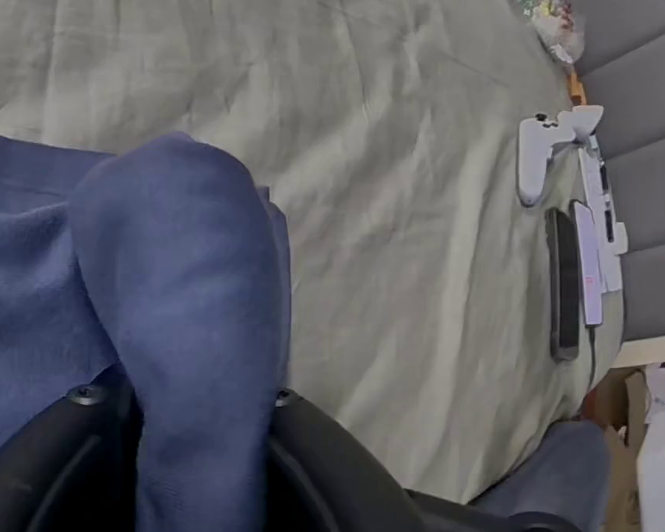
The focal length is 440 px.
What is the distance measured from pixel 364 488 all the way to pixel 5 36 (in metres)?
0.194

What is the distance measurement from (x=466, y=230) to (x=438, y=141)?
7.0 centimetres

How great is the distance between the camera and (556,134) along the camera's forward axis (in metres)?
0.446

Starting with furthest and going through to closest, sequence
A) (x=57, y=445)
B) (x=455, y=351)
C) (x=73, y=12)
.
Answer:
(x=455, y=351) > (x=73, y=12) > (x=57, y=445)

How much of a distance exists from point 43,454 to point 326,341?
170 mm

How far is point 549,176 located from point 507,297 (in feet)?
0.685

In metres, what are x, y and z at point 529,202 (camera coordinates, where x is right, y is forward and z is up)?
(0.201, 0.428, 0.054)

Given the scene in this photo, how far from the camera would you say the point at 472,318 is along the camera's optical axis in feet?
1.080

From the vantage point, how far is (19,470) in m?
0.059

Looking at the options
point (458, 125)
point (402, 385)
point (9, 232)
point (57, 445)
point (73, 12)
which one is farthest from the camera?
point (458, 125)

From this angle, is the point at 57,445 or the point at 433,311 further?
the point at 433,311

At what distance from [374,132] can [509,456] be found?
0.966 feet

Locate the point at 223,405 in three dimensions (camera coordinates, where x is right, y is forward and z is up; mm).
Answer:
(-21, 89, -29)

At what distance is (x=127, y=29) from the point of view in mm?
166

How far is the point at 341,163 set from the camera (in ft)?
0.823

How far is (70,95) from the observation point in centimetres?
14.5

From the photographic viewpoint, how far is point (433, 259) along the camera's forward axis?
0.301 metres

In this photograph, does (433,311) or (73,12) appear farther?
(433,311)

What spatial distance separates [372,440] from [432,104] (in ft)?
0.799

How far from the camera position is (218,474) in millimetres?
83

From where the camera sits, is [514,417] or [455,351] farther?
[514,417]

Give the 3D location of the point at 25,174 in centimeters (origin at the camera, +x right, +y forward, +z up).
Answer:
(-11.1, 13.2, 3.1)

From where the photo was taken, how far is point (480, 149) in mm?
380
